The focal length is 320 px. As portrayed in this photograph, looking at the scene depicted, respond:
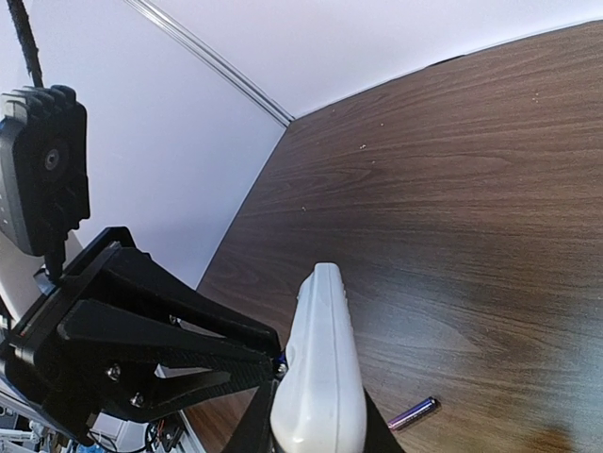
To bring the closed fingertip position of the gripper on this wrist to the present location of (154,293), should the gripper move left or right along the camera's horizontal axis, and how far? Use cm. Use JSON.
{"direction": "left", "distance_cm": 6.2}

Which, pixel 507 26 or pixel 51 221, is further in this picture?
pixel 507 26

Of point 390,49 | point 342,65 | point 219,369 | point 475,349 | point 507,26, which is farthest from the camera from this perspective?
point 342,65

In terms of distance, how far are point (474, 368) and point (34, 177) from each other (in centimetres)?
28.1

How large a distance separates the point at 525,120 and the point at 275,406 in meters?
0.365

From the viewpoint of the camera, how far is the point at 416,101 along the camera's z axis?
1.513 ft

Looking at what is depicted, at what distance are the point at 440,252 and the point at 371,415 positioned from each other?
251mm

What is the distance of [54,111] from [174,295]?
3.21 inches

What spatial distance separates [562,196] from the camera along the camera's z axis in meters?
0.215

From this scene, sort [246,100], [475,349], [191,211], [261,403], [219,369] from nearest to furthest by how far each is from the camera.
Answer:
[261,403] → [219,369] → [475,349] → [191,211] → [246,100]

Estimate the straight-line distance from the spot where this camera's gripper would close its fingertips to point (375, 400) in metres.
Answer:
0.200

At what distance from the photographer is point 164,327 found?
104mm

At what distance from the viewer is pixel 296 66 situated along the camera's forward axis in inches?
27.05

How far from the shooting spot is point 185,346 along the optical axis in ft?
0.328

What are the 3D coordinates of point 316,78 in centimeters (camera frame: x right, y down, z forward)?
(2.4, -34.2, 69.9)

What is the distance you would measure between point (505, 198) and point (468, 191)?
0.148 feet

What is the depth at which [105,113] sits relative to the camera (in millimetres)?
615

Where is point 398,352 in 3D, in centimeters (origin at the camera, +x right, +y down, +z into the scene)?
(8.3, 11.5, 26.6)

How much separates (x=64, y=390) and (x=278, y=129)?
34.42 inches

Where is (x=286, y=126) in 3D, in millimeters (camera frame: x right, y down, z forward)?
(-55, -281, 893)

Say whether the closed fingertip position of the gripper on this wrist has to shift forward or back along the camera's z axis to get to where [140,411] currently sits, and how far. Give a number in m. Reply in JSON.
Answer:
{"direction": "forward", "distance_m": 0.019}

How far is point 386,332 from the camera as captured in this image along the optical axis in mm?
287

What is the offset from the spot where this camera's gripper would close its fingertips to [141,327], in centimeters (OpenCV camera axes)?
(-6.1, -1.8, 0.9)

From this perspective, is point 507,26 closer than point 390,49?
Yes

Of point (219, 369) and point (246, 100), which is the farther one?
point (246, 100)

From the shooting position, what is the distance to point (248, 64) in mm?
751

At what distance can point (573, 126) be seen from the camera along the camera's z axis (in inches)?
9.10
